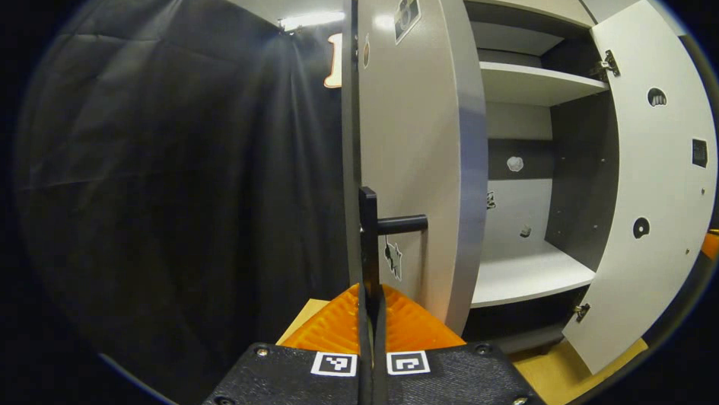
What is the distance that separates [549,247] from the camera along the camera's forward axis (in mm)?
457

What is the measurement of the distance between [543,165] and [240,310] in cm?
102.8

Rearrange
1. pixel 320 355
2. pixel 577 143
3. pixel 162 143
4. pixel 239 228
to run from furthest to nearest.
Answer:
pixel 239 228
pixel 162 143
pixel 577 143
pixel 320 355

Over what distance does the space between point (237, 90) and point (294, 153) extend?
1.143 feet

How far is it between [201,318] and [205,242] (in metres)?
0.280

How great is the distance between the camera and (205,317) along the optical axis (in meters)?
0.562

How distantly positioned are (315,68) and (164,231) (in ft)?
2.738

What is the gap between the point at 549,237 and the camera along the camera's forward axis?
0.461 metres

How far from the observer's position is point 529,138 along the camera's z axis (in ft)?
1.521

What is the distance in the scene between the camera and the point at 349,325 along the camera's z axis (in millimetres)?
100

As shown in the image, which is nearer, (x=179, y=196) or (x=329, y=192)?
(x=179, y=196)

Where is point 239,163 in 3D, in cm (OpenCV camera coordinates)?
(-39.2, -13.6, 71.3)

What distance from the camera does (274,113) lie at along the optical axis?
2.679 ft

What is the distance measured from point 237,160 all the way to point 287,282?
542 millimetres

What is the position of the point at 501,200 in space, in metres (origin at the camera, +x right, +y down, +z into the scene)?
(0.343, 0.002, 0.522)

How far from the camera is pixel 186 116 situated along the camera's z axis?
0.525 meters

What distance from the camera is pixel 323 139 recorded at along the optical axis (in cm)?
86.2

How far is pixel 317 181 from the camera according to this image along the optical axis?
0.894 m

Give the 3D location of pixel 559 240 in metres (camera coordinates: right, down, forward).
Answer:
(0.459, 0.117, 0.418)

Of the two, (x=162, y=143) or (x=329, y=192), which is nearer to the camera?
(x=162, y=143)

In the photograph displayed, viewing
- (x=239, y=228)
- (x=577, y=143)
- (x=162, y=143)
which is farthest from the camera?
(x=239, y=228)

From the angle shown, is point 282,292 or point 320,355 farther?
point 282,292

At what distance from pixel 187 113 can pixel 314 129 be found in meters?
0.472
